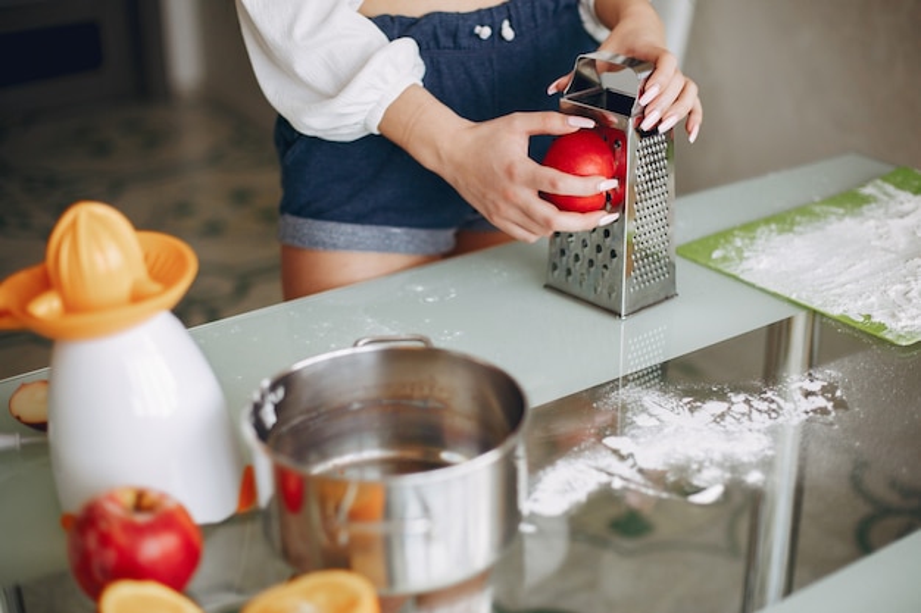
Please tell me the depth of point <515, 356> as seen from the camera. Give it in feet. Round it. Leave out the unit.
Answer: 4
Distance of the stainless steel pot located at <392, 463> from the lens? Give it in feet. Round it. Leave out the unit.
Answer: 4
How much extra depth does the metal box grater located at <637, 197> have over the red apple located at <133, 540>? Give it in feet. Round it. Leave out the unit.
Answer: 1
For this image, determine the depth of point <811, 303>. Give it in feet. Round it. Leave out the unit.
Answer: 4
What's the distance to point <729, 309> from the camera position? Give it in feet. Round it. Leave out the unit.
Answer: 4
